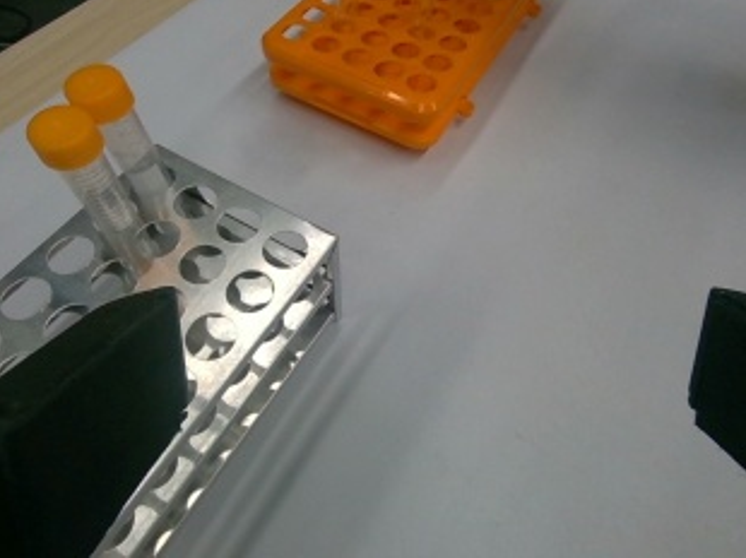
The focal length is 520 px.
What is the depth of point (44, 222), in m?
0.302
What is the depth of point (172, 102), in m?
0.358
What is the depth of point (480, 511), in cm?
23.8
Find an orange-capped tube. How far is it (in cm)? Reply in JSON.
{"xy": [66, 138], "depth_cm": 17.3}
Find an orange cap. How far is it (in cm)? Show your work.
Location: (97, 90)
Edge pixels: (85, 67), (112, 121)
Size in the image = √((112 − 85)² + (121 − 67)²) = 60 px
Physical size ≈ 2.1 cm
Distance from the camera = focal length × physical size ÷ size in the image = 520 × 2.1 ÷ 60 = 18.2 cm
